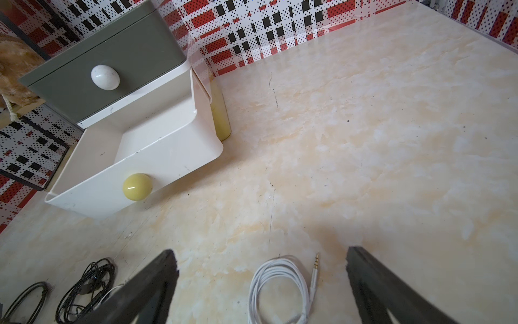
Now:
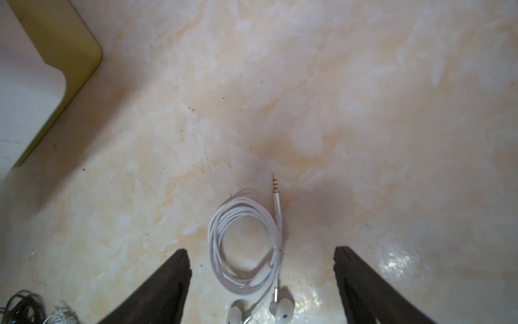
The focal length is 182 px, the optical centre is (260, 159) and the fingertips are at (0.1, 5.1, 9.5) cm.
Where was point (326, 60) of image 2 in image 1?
[375, 188]
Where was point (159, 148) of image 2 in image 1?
[241, 200]
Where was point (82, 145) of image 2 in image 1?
[195, 179]
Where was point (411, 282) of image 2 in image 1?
out of view
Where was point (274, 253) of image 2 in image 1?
[301, 316]
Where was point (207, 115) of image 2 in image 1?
[280, 192]
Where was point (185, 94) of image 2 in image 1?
[271, 174]
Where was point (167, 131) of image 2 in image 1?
[250, 192]
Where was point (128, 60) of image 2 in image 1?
[243, 142]
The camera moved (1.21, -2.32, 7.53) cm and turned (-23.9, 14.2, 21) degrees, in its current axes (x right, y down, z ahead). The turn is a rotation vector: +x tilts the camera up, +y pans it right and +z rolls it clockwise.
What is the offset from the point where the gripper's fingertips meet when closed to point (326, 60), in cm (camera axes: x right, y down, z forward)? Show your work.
In image 1: (375, 188)
Lens distortion: small, but non-square pixels can throw off triangulation
Depth by eye ≈ 15.5 cm
Right of the camera ≈ 5.6 cm
Down from the camera ≈ -7.9 cm
Offset = (right, down, depth) - fingertips = (5.6, -7.9, 15.5) - (0.1, 5.1, 9.5) = (5.5, -13.0, 6.0) cm
Is that point where the fingertips would close? no
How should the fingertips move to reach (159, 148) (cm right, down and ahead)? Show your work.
In image 1: (241, 200)
Lens distortion: small
Corrected for the turn = (241, 200) rotated by (23.9, -14.2, -21) degrees = (197, 137)
Parallax in x = 197 - 159 = 38 px
Pixels from centre = 197 - 260 = -63 px
Depth = (focal length * move right - pixels from centre * move ahead) / parallax = (182 * 1.21 - (-63) * 7.53) / 38 = (220.22 - (-474.39)) / 38 = 694.61 / 38 = 18.3 cm
Right of the camera ≈ -10.3 cm
Down from the camera ≈ -1.0 cm
Offset = (right, down, depth) - fingertips = (-10.3, -1.0, 18.3) - (0.1, 5.1, 9.5) = (-10.4, -6.1, 8.8) cm
Is that point where the fingertips would close? no
